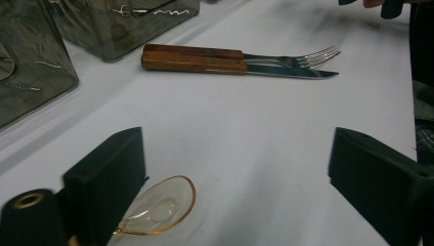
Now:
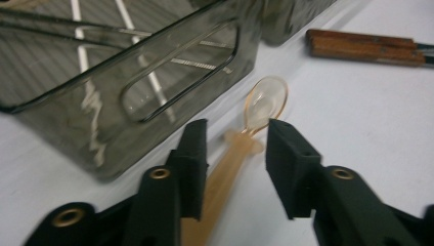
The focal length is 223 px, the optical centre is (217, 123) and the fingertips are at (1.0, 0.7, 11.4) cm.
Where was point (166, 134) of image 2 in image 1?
out of view
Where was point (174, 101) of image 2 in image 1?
out of view
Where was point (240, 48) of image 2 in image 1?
[23, 62]
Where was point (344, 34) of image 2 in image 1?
[179, 47]
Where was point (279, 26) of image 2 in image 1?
[107, 41]
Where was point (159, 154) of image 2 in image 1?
out of view
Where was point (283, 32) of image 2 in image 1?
[113, 47]
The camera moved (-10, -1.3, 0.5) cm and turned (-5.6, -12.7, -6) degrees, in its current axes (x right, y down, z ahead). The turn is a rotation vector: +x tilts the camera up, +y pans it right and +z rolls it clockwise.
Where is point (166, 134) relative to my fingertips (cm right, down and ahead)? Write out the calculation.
In image 1: out of view, so can't triangulate
Estimated depth ~ 15.1 cm
Right of the camera = (x - centre x) * depth / focal length = (166 - 217) * 15.1 / 223 = -3.5 cm
Down from the camera = (y - centre y) * depth / focal length = (134 - 123) * 15.1 / 223 = 0.7 cm
Offset = (right, down, depth) - fingertips = (-3.5, 0.7, 15.1) - (1.0, 0.7, 11.4) = (-4.5, 0.0, 3.7) cm
Would the fingertips close on that exact spot? no
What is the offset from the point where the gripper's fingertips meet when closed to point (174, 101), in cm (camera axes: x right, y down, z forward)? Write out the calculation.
In image 1: out of view, so can't triangulate
Estimated depth ~ 13.5 cm
Right of the camera = (x - centre x) * depth / focal length = (174 - 217) * 13.5 / 223 = -2.6 cm
Down from the camera = (y - centre y) * depth / focal length = (101 - 123) * 13.5 / 223 = -1.3 cm
Offset = (right, down, depth) - fingertips = (-2.6, -1.3, 13.5) - (1.0, 0.7, 11.4) = (-3.6, -2.0, 2.1) cm
Would the fingertips close on that exact spot? no
